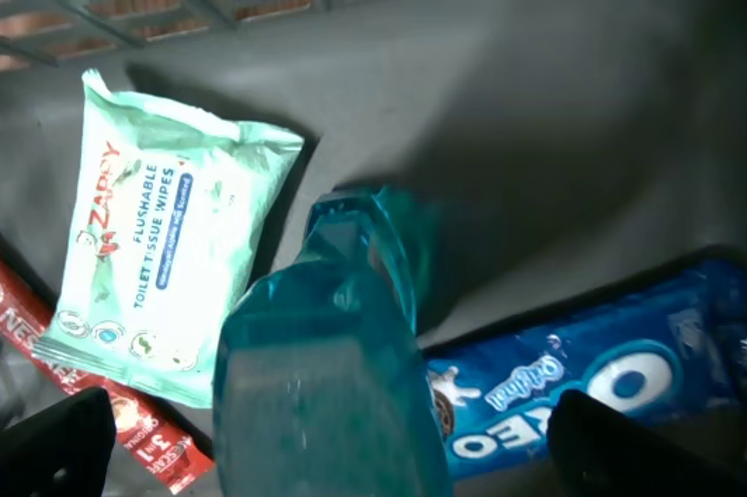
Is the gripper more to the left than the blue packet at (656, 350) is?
yes

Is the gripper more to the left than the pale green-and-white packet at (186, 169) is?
no

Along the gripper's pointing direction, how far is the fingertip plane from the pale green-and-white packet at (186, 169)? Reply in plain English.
Approx. 0.093 metres.

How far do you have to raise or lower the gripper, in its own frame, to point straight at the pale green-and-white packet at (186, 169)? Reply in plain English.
0.026 metres up relative to the gripper axis.

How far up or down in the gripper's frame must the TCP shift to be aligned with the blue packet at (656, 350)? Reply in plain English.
Shift 0.035 metres down.

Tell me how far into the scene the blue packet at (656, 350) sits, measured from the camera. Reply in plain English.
Approximately 0.170 metres.

